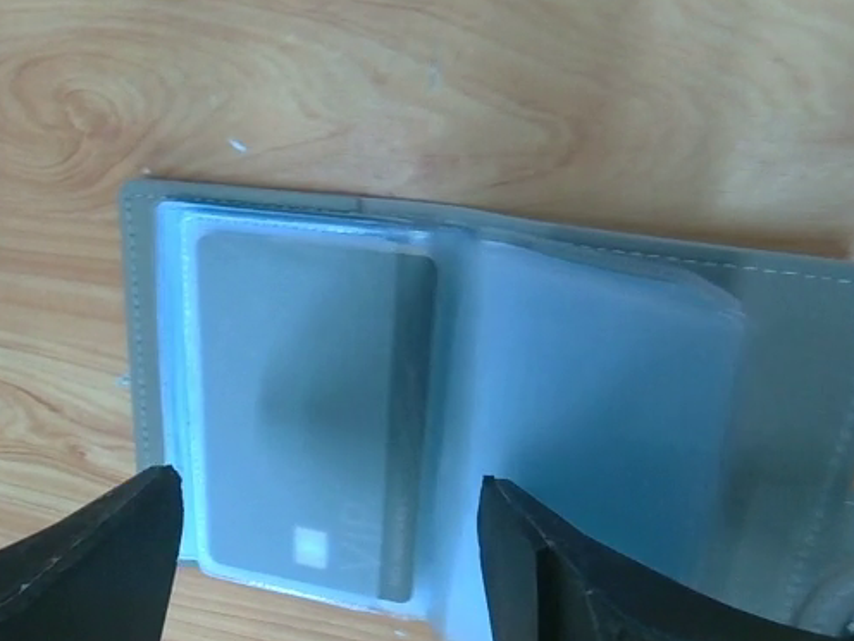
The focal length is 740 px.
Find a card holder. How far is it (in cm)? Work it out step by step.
Location: (396, 348)
Edge pixels: (134, 408), (853, 473)
Size in the image = sqrt((853 - 134)^2 + (473 - 408)^2) = 722 px
Physical size ≈ 16.2 cm
Distance = focal length * physical size / size in the image = 740 * 16.2 / 722 = 16.6 cm
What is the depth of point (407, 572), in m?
0.176
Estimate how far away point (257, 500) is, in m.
0.180
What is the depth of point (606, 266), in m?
0.128
